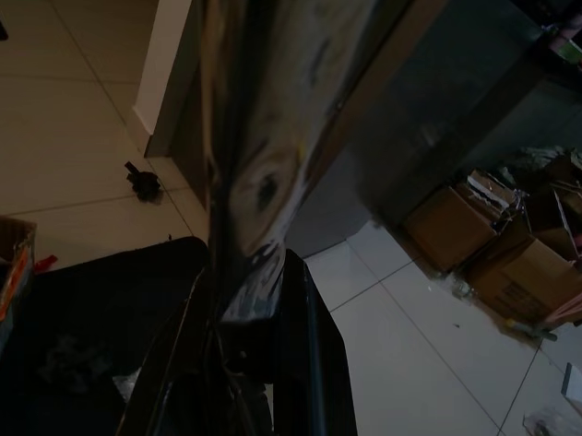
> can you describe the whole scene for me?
it's a dim indoor space with a light tiled floor, seen from above past a shiny, blurry metallic object held up close by a dark gripper. cardboard boxes full of odds and ends sit on the right, and there's a black mat or flat surface at the lower left. a small dark object lies on the tiles near the corner of a wall.
> How much distance separates the camera from the point at [262, 135]?
Somewhere near 56 millimeters.
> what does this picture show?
a dark gripper with a shiny metallic object up close, above a tiled floor with cluttered cardboard boxes off to the right.
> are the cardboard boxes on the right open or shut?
they're open, with stuff piled inside.
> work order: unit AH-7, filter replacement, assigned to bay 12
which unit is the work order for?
unit AH-7
